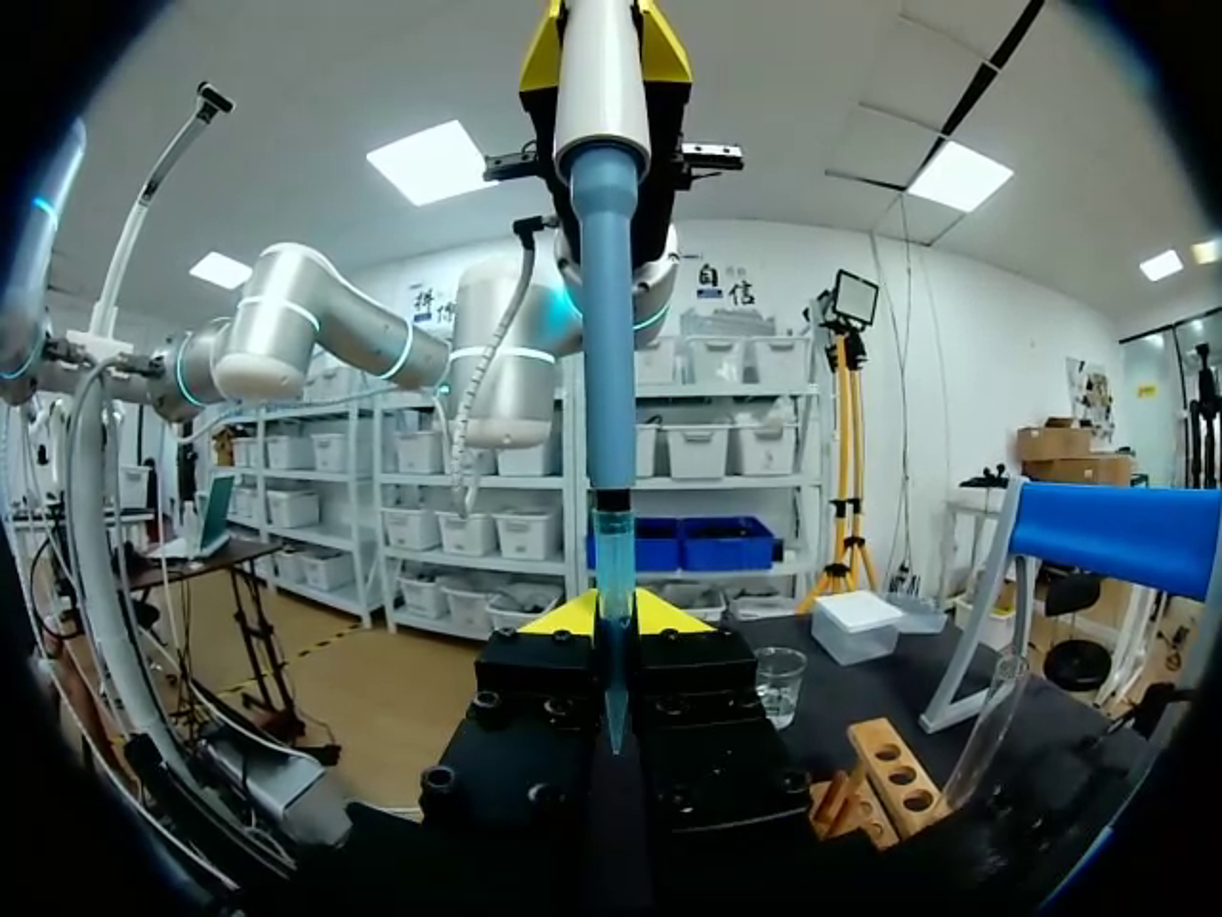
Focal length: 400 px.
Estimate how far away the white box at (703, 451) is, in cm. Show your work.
Real size ≈ 25.0 cm
Edge pixels: (669, 451), (726, 451)
Size in pixels = 726 − 669 = 57 px
Depth = focal length × real size ÷ size in pixels = 400 × 25.0 ÷ 57 = 175.4 cm
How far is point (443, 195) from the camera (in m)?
1.918
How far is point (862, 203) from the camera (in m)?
1.893
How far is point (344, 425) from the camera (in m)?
2.557
